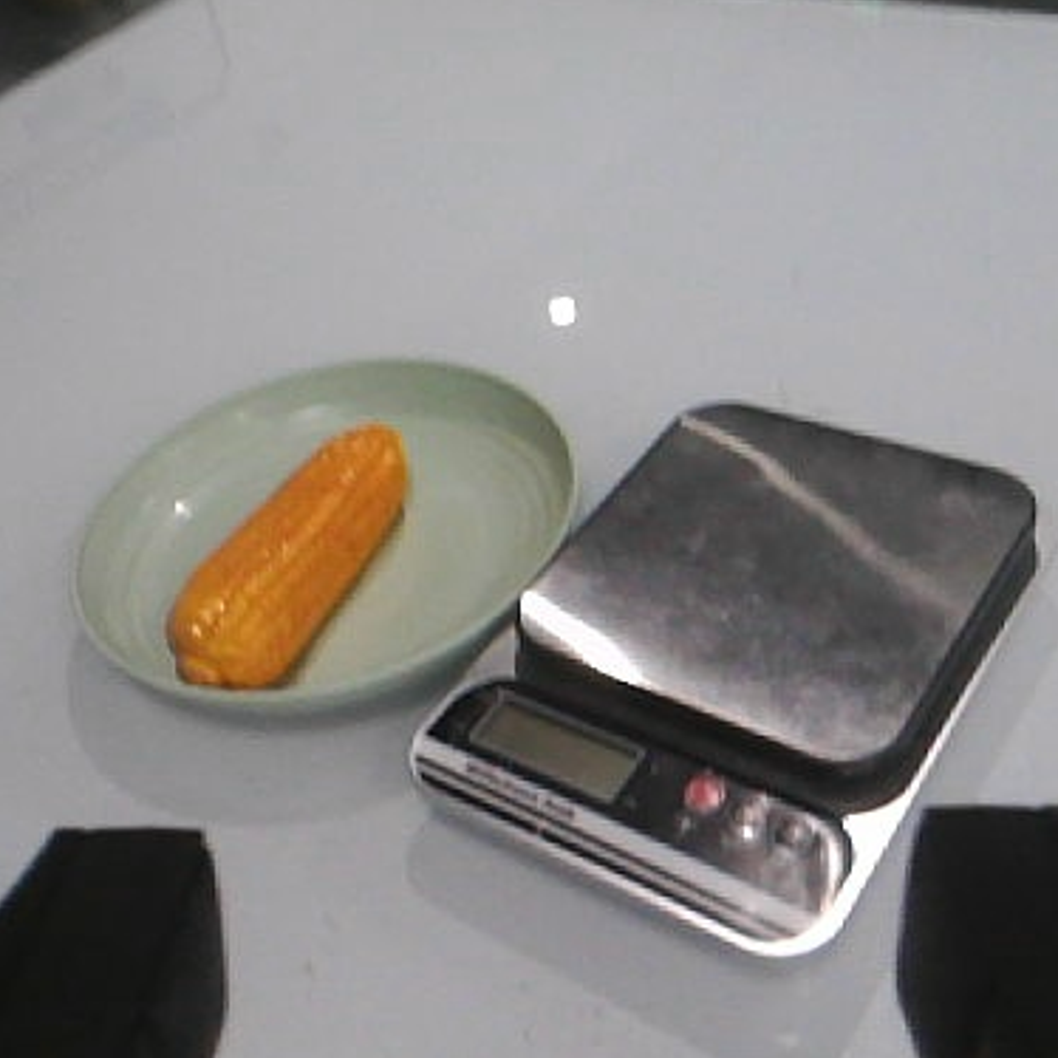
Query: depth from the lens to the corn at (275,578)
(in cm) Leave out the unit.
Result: 48.4
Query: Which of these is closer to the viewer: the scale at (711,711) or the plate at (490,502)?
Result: scale
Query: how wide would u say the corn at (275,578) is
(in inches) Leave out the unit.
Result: 1.8
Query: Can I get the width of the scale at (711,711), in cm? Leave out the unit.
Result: 13.9
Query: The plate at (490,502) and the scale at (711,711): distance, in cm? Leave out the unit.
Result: 17.0
